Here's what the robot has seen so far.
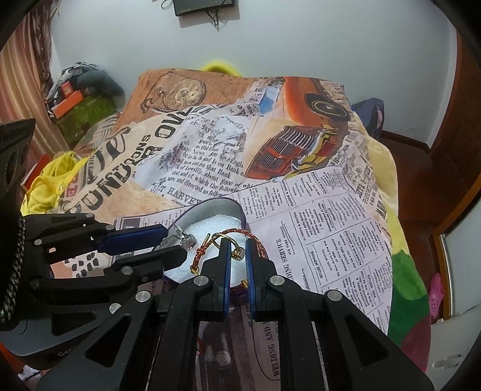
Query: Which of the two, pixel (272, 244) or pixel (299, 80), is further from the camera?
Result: pixel (299, 80)
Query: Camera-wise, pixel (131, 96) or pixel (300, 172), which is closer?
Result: pixel (300, 172)
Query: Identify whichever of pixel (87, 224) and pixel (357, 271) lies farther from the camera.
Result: pixel (357, 271)
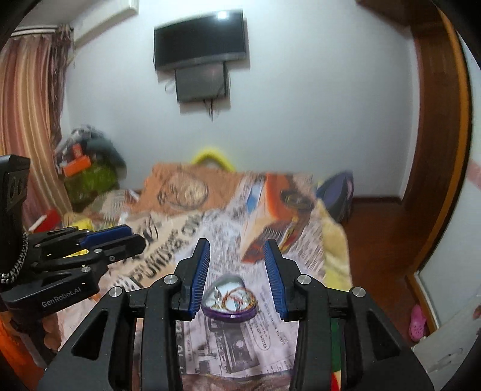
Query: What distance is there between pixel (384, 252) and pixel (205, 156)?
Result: about 162.8 centimeters
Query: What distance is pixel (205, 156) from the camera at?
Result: about 149.5 centimeters
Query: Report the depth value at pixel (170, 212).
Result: about 64.2 centimeters
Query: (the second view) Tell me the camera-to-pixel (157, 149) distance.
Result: about 152.2 centimeters
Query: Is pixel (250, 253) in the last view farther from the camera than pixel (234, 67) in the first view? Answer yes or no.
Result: no
